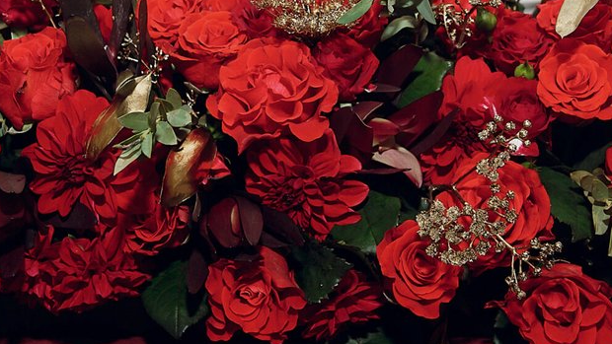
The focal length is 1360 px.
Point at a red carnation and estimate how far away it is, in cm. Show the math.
Position in the image: (272, 95)
Endpoints: (206, 103), (335, 88)
Size in pixels = √((335 − 206)² + (103 − 88)²) = 130 px
Physical size ≈ 8.1 cm
Depth = focal length × physical size / size in pixels = 1360 × 8.1 / 130 = 84.7 cm
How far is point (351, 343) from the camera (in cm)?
92.3
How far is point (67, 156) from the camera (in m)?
0.872
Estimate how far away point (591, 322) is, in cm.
87.2
